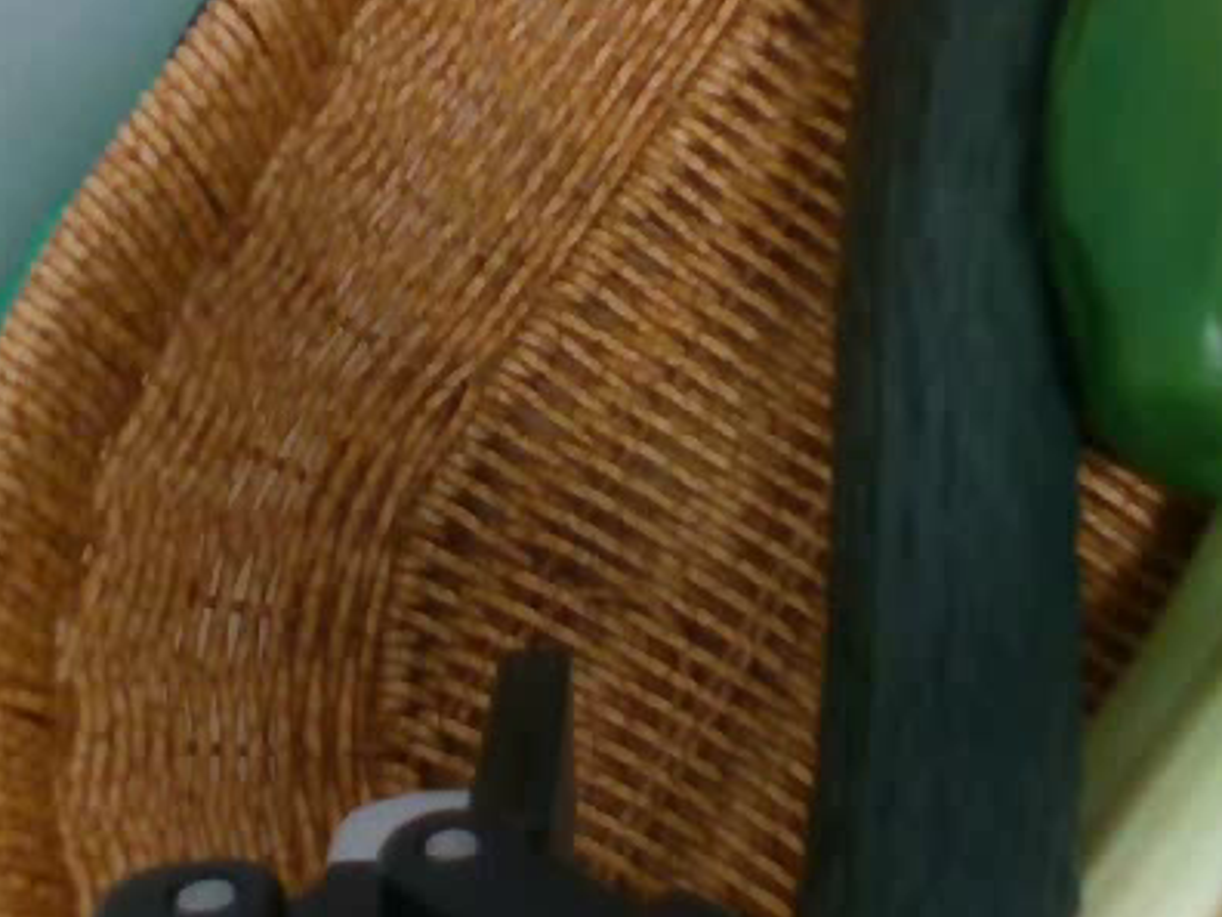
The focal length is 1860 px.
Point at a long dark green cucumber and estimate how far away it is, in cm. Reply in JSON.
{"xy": [942, 841], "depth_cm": 23.6}
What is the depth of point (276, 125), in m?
0.276
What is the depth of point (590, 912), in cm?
12.3
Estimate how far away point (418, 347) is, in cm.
31.5
